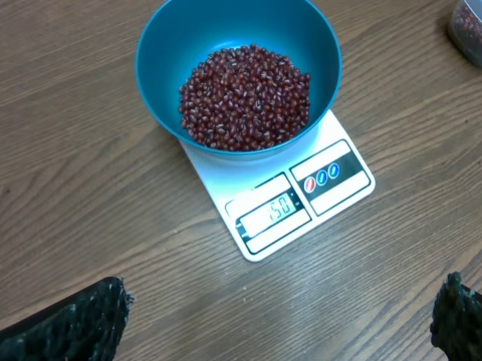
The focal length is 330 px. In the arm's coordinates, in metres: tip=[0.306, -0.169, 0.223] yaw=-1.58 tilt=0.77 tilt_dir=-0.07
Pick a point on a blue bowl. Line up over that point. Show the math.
Blue bowl: pixel (195, 28)
Spot straight below the gripper: (269, 289)
Gap right in the image ≈ -0.079 m
Gap up in the image ≈ 0.237 m
Image right, in the arm's axes = (cos(yaw), sin(yaw)) = (cos(-1.58), sin(-1.58)) = (-0.009, -1.000)
Image up, in the arm's axes = (-sin(yaw), cos(yaw)) = (1.000, -0.009)
Move = gap right × image right + gap up × image up = -0.079 × (-0.009, -1.000) + 0.237 × (1.000, -0.009) = (0.238, 0.077) m
Target = tip + move = (0.306, -0.169) + (0.238, 0.077) = (0.544, -0.092) m
Length of the move = √(0.238² + 0.077²) = 0.250 m
Lined up already (within 0.02 m)? 0.250 ≥ 0.02, so no
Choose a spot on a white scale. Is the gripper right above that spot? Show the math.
White scale: pixel (279, 194)
Spot straight below the gripper: (269, 289)
Gap right in the image ≈ 0.007 m
Gap up in the image ≈ 0.090 m
Image right, in the arm's axes = (cos(yaw), sin(yaw)) = (cos(-1.58), sin(-1.58)) = (-0.009, -1.000)
Image up, in the arm's axes = (-sin(yaw), cos(yaw)) = (1.000, -0.009)
Move = gap right × image right + gap up × image up = 0.007 × (-0.009, -1.000) + 0.090 × (1.000, -0.009) = (0.090, -0.008) m
Target = tip + move = (0.306, -0.169) + (0.090, -0.008) = (0.396, -0.177) m
Length of the move = √(0.090² + (-0.008)²) = 0.090 m
Lined up (within 0.02 m)? 0.090 ≥ 0.02, so no
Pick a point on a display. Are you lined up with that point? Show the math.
Display: pixel (270, 214)
Spot straight below the gripper: (269, 289)
Gap right in the image ≈ -0.002 m
Gap up in the image ≈ 0.070 m
Image right, in the arm's axes = (cos(yaw), sin(yaw)) = (cos(-1.58), sin(-1.58)) = (-0.009, -1.000)
Image up, in the arm's axes = (-sin(yaw), cos(yaw)) = (1.000, -0.009)
Move = gap right × image right + gap up × image up = -0.002 × (-0.009, -1.000) + 0.070 × (1.000, -0.009) = (0.070, 0.001) m
Target = tip + move = (0.306, -0.169) + (0.070, 0.001) = (0.376, -0.168) m
Length of the move = √(0.070² + 0.001²) = 0.070 m
Lined up (within 0.02 m)? 0.070 ≥ 0.02, so no
